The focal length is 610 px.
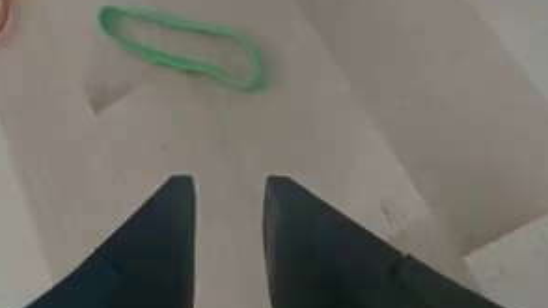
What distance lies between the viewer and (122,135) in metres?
0.244

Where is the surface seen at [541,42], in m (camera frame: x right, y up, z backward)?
(0.083, 0.036, -0.206)

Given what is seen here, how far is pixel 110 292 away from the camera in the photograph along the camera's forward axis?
0.064 meters

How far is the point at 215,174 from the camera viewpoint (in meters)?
0.229

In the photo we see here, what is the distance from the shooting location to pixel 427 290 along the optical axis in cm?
7.2

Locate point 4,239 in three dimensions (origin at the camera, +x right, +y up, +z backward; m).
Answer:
(-0.117, -0.038, -0.250)

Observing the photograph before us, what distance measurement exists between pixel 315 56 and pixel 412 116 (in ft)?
0.133

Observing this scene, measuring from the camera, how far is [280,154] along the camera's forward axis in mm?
223

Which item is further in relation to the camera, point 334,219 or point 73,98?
point 73,98

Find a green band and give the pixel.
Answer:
(181,43)

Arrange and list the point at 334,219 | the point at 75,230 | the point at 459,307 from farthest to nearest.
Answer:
the point at 75,230
the point at 334,219
the point at 459,307

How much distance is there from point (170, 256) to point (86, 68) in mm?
199

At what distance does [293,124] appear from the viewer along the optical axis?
22.4 centimetres

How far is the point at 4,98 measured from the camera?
0.265m

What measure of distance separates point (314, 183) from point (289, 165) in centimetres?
1.1

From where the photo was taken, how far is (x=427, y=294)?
7.1 centimetres

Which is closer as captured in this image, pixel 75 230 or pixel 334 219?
pixel 334 219

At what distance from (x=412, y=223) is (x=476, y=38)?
0.064 metres
